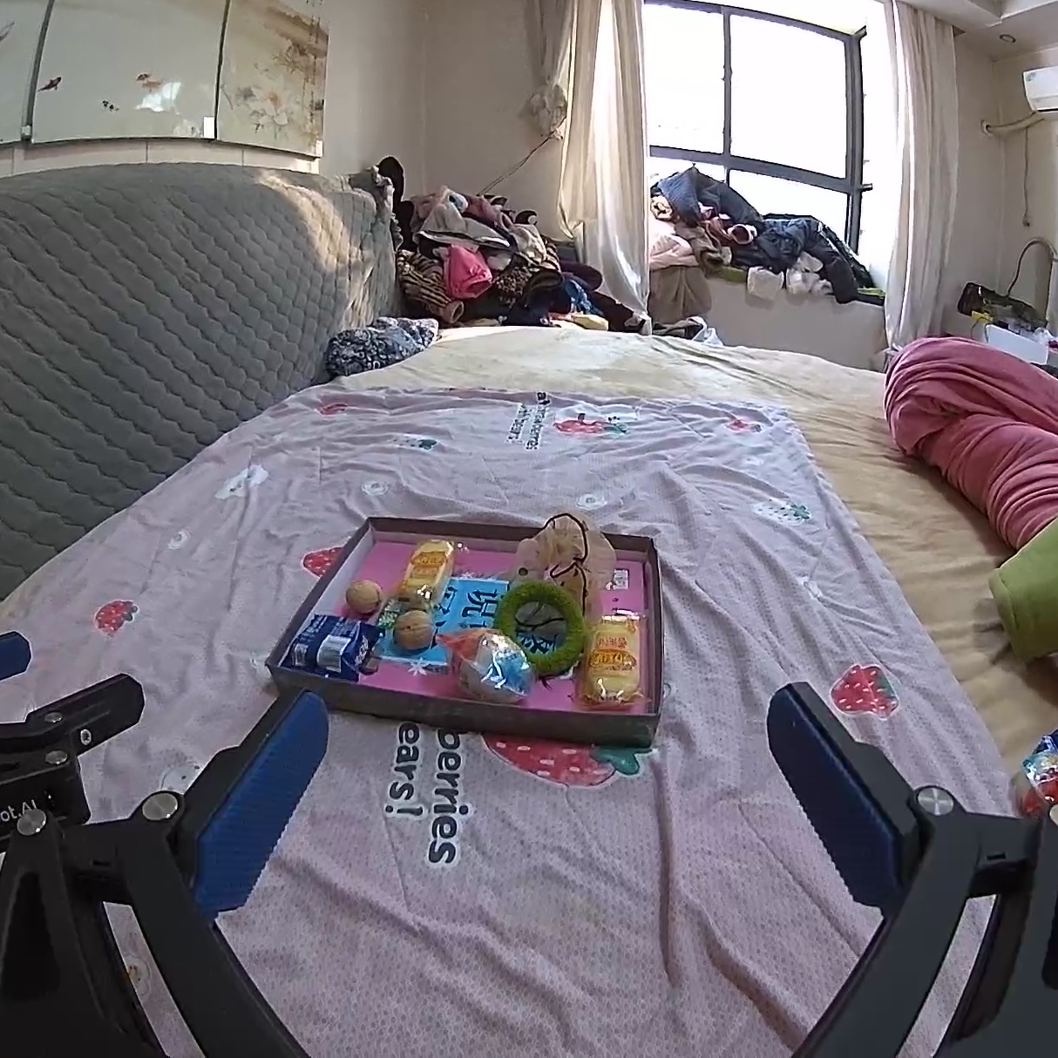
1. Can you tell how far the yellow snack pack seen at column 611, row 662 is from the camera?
38.2 cm
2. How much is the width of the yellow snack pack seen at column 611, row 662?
4.0 cm
